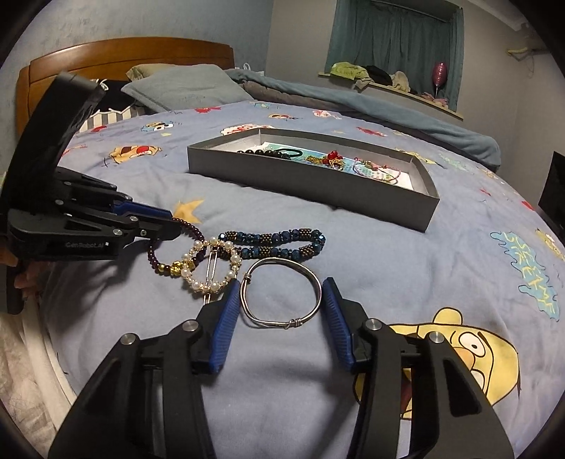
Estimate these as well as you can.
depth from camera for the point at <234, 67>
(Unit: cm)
~153.9cm.
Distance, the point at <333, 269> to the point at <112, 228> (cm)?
~14.4cm.
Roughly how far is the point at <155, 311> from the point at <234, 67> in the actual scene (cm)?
~212.7cm.
